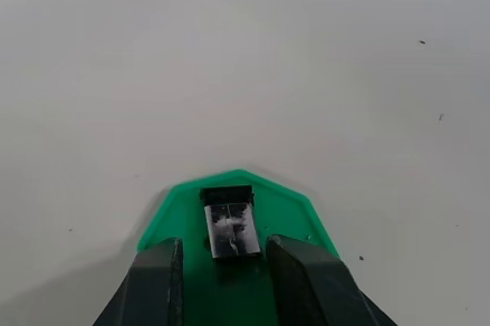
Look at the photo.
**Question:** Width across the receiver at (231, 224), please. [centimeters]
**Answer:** Just about 1.2 centimeters.

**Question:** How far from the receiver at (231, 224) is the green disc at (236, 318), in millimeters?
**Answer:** roughly 22 millimeters

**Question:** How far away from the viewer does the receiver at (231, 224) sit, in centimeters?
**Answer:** It's 10.7 centimeters away.

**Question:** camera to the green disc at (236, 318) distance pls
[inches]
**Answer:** About 3.9 inches.

